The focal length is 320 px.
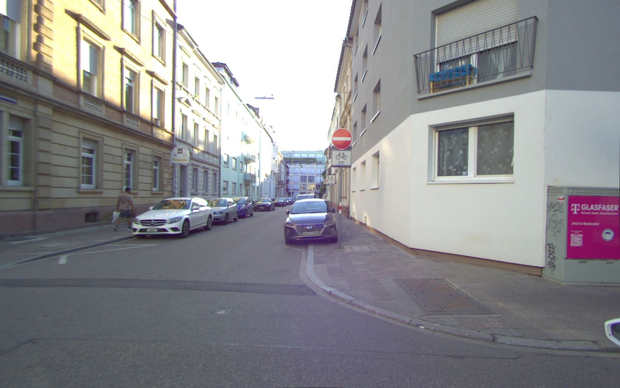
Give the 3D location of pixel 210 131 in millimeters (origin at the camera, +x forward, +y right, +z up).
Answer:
(29383, -9400, 5782)

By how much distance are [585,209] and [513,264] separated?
60.4 inches

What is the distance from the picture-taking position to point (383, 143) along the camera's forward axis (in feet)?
35.0

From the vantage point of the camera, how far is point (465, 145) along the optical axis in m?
7.23

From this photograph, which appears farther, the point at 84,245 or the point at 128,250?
the point at 84,245

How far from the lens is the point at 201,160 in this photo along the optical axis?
26823 mm

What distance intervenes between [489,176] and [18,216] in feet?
44.3

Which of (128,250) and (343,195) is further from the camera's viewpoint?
(343,195)

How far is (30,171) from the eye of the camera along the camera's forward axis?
10549mm

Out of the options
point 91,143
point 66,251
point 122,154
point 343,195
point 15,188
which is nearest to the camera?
point 66,251

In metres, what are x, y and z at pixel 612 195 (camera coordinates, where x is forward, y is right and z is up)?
(5.57, 5.25, 0.01)

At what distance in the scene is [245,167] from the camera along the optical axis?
147 ft

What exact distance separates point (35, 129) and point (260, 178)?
46.1 m

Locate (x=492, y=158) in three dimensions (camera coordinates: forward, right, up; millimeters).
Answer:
(6900, 3913, 789)

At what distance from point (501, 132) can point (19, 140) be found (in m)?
14.1

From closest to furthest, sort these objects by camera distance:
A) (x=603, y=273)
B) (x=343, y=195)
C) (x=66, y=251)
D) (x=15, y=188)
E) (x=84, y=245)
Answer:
(x=603, y=273)
(x=66, y=251)
(x=84, y=245)
(x=15, y=188)
(x=343, y=195)

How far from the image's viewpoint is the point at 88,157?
13.8 m

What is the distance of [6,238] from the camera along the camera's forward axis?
9263 millimetres

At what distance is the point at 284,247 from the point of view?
32.0 ft

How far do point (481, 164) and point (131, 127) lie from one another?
16.2 m

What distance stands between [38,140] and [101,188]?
3.80 meters

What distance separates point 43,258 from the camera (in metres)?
7.47

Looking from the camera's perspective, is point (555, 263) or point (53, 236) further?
point (53, 236)
